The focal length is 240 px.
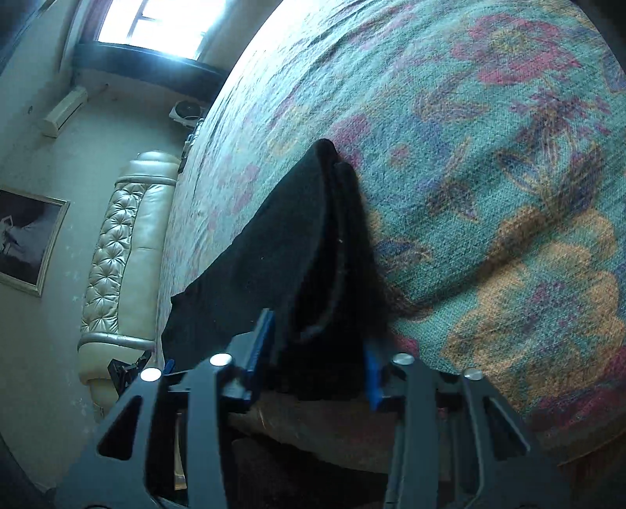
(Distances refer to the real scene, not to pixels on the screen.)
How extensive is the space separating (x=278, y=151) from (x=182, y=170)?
68.83 inches

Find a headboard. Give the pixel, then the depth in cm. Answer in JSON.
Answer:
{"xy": [125, 250], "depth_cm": 126.6}

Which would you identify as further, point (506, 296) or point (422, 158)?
point (422, 158)

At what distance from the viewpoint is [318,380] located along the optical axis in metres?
0.120

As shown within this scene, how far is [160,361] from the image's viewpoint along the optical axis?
911 mm

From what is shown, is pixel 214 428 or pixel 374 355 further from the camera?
pixel 374 355

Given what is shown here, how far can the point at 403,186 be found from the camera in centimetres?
11.7

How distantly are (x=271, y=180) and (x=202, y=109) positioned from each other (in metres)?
2.908

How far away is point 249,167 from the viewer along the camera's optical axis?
0.289 m

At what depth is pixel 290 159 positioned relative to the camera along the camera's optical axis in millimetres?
209

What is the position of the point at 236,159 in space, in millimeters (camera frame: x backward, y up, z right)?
(-352, 153, -123)

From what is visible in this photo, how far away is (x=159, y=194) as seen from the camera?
4.999 feet

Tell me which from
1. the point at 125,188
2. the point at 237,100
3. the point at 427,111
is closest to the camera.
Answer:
the point at 427,111

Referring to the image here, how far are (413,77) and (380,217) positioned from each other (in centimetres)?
9.7

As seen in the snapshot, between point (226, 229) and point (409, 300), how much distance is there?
0.863 ft

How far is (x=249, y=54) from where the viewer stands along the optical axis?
708mm

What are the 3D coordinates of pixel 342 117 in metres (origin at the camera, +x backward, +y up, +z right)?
(-0.165, 0.106, 0.023)

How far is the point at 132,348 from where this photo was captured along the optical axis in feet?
3.344
